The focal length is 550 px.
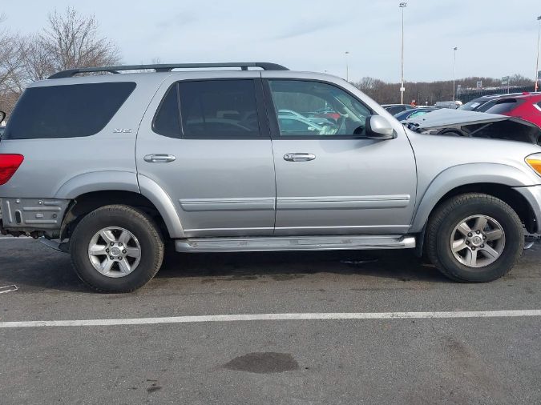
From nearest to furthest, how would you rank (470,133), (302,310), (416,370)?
(416,370), (302,310), (470,133)

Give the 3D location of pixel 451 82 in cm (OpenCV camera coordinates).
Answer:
(2612, -1730, 8043)

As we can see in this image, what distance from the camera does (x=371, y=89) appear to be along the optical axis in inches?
2669

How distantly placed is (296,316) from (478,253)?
1.89 meters

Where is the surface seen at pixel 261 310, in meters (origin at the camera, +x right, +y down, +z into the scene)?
(-0.07, 0.90, 4.60)

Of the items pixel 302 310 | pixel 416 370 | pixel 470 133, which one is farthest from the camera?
pixel 470 133

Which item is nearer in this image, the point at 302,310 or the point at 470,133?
the point at 302,310

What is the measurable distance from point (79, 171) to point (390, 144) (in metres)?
2.75

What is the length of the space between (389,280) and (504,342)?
149 cm

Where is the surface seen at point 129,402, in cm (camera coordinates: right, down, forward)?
(-82, 117, 320)

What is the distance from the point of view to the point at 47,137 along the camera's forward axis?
16.1ft

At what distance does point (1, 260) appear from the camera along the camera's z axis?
6.31 m

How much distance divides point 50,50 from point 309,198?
91.5 feet

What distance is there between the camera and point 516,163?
4.99m

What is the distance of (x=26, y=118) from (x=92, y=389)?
2.76m

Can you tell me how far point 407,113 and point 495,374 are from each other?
57.0 feet

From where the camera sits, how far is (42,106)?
4.99 metres

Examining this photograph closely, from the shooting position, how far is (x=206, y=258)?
243 inches

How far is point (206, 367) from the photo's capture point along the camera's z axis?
142 inches

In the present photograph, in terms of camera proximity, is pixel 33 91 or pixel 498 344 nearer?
pixel 498 344

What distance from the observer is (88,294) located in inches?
201

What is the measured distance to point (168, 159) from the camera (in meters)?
4.80
